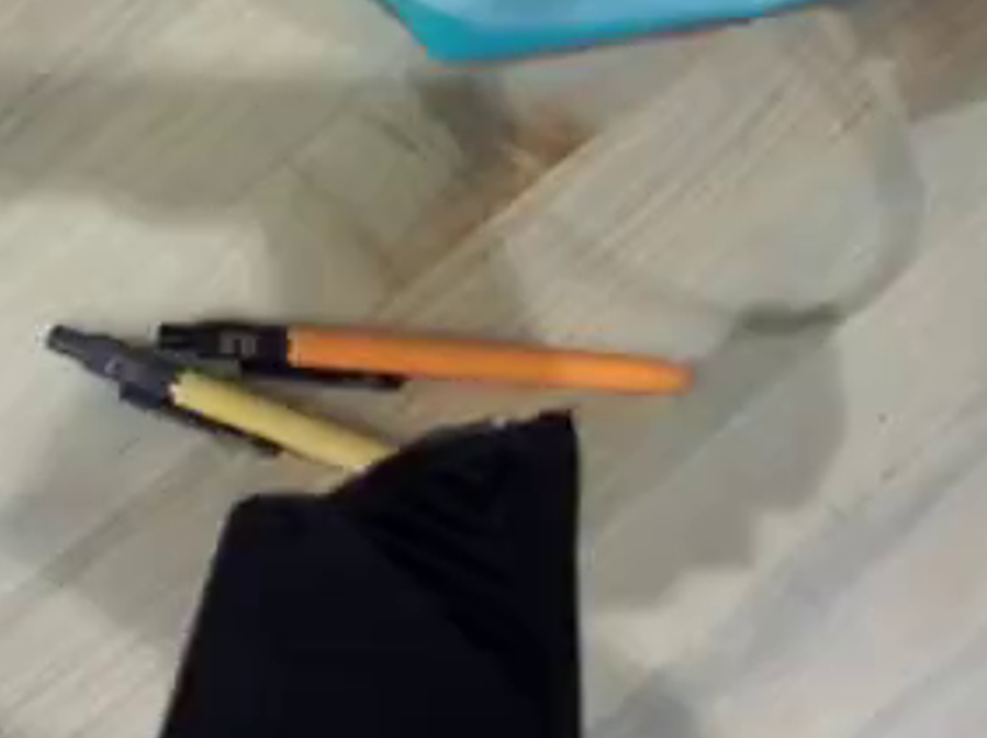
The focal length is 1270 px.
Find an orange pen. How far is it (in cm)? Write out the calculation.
Location: (334, 355)
Edge pixels: (158, 342), (689, 379)
Apparent span = sqrt((689 - 158)^2 + (379 - 342)^2) = 532 px
Physical span ≈ 14.6 cm
Distance from the camera = focal length * physical span / apparent span = 1270 * 14.6 / 532 = 34.9 cm
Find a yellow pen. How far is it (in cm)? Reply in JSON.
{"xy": [155, 379], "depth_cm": 32.8}
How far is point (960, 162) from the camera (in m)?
0.39
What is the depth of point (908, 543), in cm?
39.9
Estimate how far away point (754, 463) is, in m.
0.38
